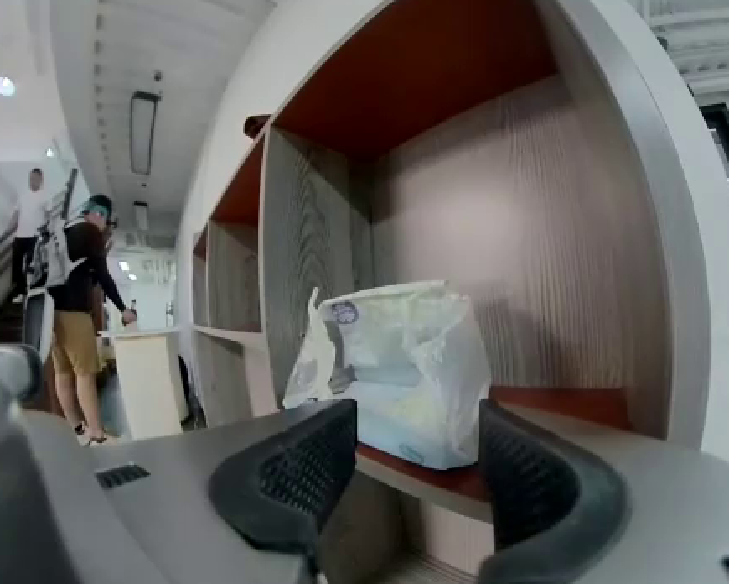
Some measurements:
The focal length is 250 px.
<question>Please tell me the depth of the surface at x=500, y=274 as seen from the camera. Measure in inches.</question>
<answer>The surface at x=500, y=274 sits about 7.6 inches away.</answer>
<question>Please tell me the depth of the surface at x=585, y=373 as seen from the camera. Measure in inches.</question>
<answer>The surface at x=585, y=373 sits about 5.6 inches away.</answer>
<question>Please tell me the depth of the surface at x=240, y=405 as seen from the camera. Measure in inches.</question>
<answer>The surface at x=240, y=405 sits about 30.4 inches away.</answer>
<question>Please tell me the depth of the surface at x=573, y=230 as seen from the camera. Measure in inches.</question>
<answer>The surface at x=573, y=230 sits about 5.7 inches away.</answer>
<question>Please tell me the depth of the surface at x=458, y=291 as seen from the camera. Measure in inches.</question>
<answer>The surface at x=458, y=291 sits about 8.8 inches away.</answer>
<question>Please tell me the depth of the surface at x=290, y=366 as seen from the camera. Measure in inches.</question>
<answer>The surface at x=290, y=366 sits about 9.1 inches away.</answer>
